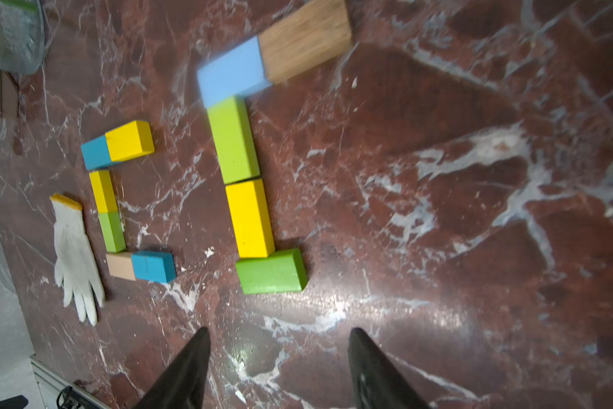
Depth-wise, along the approach, the wooden block seen at (310, 37) lies in front of the fingers by 113 mm.
Measured from the fingertips, the light blue block seen at (232, 75) is 167 mm away.
In the pointing direction, the distance still to close between the jaws and the green brick seen at (276, 273) is 84 mm.
Lining the jaws up with the wooden block seen at (310, 37) requires a translation of 18 mm right and 112 mm up.
